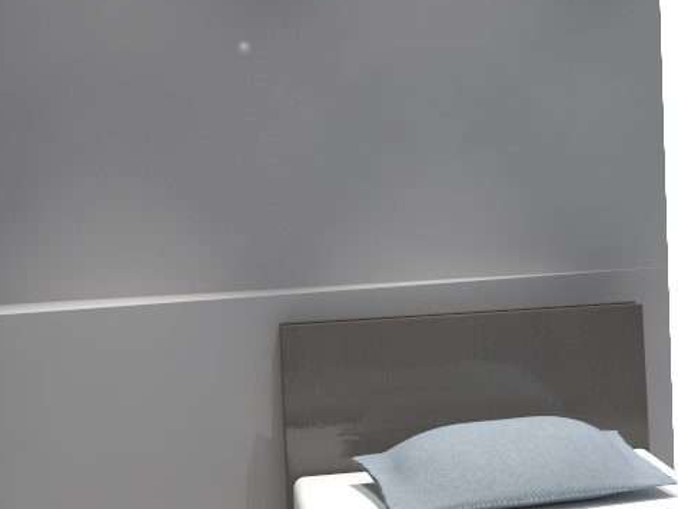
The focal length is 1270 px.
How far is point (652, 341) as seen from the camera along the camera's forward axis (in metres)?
3.82

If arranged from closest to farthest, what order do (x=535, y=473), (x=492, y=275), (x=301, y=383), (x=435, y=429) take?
(x=535, y=473) → (x=435, y=429) → (x=301, y=383) → (x=492, y=275)

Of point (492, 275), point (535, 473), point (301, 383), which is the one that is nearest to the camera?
point (535, 473)

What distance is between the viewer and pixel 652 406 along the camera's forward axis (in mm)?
3841

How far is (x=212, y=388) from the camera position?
3551mm

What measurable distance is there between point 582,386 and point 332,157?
0.97 meters

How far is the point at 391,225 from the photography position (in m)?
3.72

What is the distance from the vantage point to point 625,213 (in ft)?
12.4

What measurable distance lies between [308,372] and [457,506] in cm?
69

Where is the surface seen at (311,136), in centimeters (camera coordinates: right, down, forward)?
(-8, -34, 367)

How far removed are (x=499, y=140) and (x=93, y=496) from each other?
1508 millimetres

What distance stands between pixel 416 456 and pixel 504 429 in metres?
0.24

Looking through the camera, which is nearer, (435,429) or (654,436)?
(435,429)

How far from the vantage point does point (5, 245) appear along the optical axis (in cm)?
362

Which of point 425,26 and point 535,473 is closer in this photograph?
point 535,473

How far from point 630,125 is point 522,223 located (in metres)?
0.45

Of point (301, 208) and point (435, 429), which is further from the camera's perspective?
point (301, 208)

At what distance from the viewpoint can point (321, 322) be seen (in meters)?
3.56

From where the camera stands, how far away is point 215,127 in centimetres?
365

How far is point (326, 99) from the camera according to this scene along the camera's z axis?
3.67m

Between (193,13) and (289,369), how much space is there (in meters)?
1.04

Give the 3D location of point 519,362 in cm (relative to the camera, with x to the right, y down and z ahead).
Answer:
(51, 30, 356)

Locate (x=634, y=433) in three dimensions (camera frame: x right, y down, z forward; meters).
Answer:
(0.84, 0.51, 3.60)
